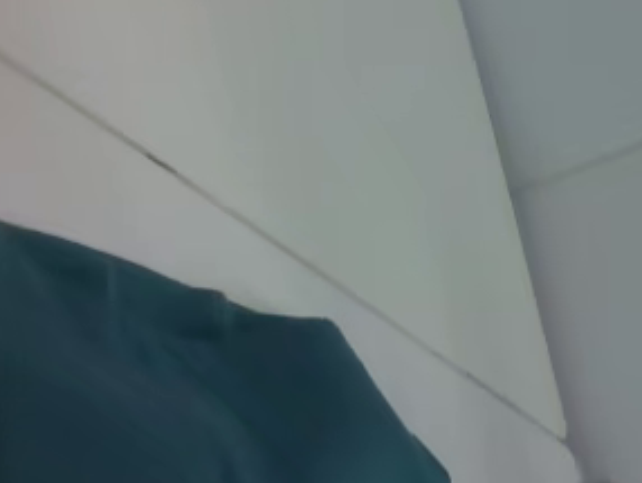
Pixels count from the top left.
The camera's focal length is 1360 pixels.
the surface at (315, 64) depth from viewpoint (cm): 69.4
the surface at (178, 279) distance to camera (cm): 48.4
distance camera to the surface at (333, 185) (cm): 65.6
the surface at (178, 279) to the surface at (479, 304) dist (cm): 35.3
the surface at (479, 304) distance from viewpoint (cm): 80.5
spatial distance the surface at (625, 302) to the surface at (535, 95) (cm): 17.8
